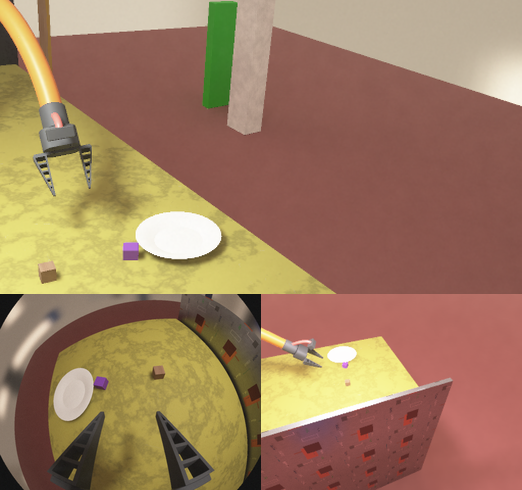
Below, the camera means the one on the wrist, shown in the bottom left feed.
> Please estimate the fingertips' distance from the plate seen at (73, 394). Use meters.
0.238
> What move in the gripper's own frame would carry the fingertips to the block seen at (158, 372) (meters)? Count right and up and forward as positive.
[0.072, 0.020, 0.133]
